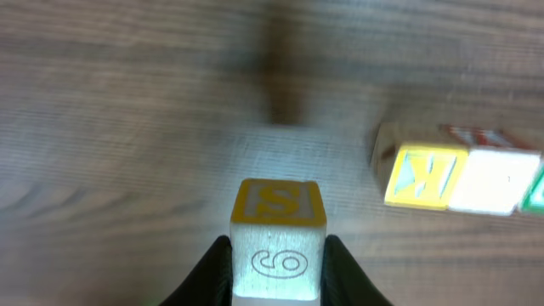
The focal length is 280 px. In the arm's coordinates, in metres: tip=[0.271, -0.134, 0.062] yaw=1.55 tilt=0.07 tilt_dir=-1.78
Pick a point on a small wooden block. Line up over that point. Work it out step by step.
Small wooden block: at (279, 229)
Spot straight below the gripper: (270, 251)
Offset right in the image: about 0.003 m
Offset up in the image: about 0.015 m
Image right, in the arm's axes = (cos(yaw), sin(yaw)) = (cos(1.55), sin(1.55)) = (0.021, 1.000)
Image up, in the arm's axes = (-sin(yaw), cos(yaw)) = (-1.000, 0.021)
Move = offset right * image right + offset up * image up = 0.003 * (0.021, 1.000) + 0.015 * (-1.000, 0.021) = (-0.015, 0.003) m
Target = tip + move = (0.271, -0.134) + (-0.015, 0.003) = (0.256, -0.131) m
Length of the move = sqrt((-0.015)^2 + 0.003^2) = 0.015 m
Lined up before the move (within 0.02 m)? 0.015 < 0.02, so yes
